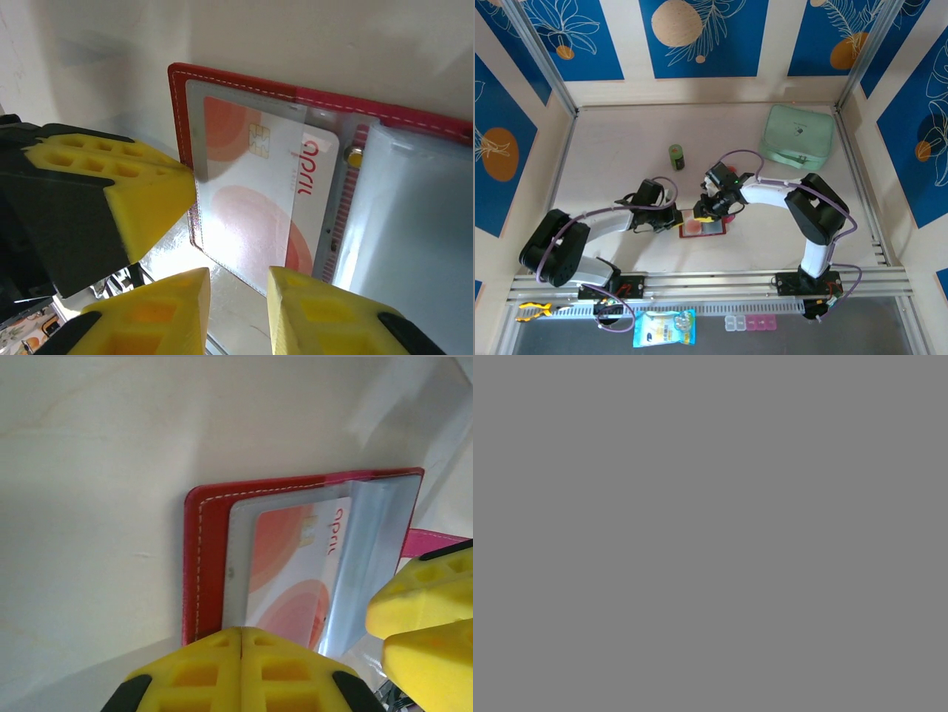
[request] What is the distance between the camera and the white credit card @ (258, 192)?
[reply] I'd estimate 10.9 centimetres.
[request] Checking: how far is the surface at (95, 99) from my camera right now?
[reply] Close to 19.7 centimetres.
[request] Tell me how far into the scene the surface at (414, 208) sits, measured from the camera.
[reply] That's 7.0 centimetres.
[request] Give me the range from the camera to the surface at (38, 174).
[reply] The depth is 9.6 centimetres.
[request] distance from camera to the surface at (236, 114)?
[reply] The depth is 10.1 centimetres.
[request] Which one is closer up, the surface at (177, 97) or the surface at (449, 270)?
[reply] I'd say the surface at (449, 270).
